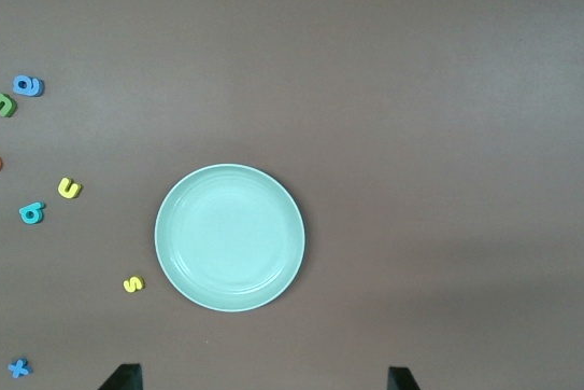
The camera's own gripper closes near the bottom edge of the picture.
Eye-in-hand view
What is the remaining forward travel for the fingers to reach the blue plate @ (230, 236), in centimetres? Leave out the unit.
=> 40.7
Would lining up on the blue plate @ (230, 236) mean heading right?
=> Nope.
